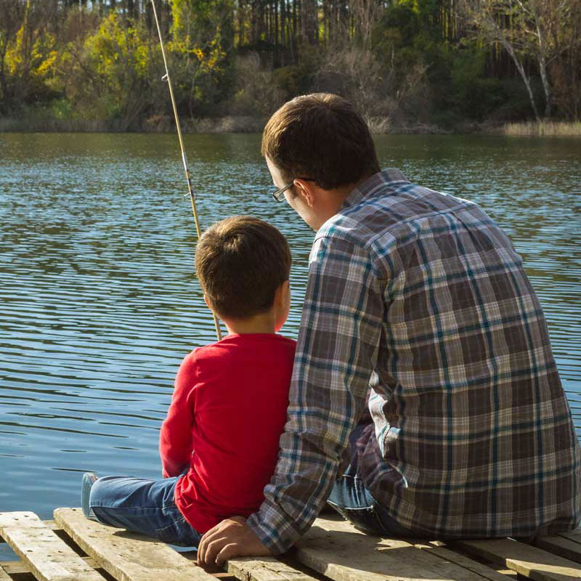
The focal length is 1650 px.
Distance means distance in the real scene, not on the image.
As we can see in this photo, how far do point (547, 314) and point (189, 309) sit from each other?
249cm

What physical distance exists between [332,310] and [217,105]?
232 ft

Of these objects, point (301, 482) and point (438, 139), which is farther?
point (438, 139)

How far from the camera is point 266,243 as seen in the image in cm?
326

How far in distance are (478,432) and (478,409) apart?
5cm

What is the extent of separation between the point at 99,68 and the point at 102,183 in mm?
47389

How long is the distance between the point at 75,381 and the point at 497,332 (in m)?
5.43

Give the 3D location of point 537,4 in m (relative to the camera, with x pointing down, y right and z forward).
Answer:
(-10.67, 9.21, 61.52)

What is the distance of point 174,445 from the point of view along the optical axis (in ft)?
11.2

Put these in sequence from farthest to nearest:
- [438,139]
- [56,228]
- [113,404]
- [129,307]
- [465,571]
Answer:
[438,139]
[56,228]
[129,307]
[113,404]
[465,571]

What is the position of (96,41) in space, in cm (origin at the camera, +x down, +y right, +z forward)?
(-1137, -886, 7510)

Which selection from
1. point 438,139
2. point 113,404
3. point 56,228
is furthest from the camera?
point 438,139

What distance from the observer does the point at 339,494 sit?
3541 mm

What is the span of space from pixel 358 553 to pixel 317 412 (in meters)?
0.31

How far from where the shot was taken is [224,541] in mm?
3128

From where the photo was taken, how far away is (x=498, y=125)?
65.9 m

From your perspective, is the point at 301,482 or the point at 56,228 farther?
the point at 56,228

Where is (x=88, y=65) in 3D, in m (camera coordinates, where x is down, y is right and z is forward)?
(-10.29, -9.26, 75.43)

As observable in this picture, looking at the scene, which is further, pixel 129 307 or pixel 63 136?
pixel 63 136

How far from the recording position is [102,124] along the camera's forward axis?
68.2m

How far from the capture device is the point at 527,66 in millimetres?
71847

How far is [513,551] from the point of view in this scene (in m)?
3.22

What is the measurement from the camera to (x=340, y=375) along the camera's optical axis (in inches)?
122
